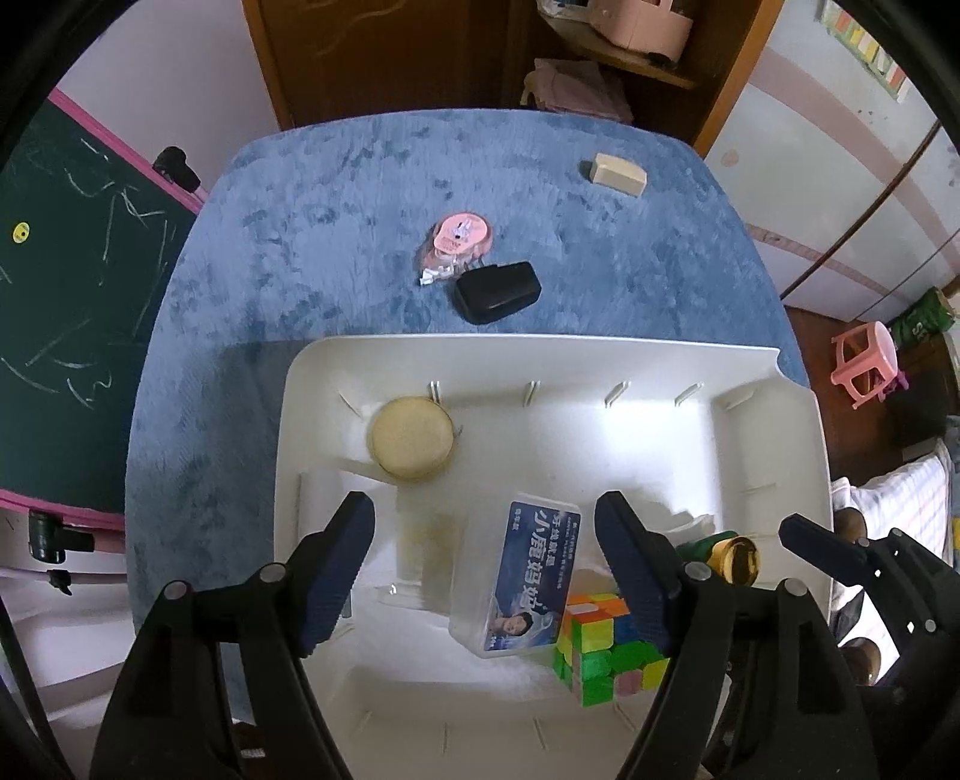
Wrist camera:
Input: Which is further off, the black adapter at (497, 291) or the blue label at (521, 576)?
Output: the black adapter
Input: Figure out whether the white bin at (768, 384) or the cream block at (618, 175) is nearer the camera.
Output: the white bin
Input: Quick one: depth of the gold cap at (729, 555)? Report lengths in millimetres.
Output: 136 millimetres
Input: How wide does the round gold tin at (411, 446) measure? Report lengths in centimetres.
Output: 5.4 centimetres
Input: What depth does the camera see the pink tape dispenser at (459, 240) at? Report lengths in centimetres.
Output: 26.6 centimetres
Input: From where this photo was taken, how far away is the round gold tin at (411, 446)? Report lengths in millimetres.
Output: 212 millimetres
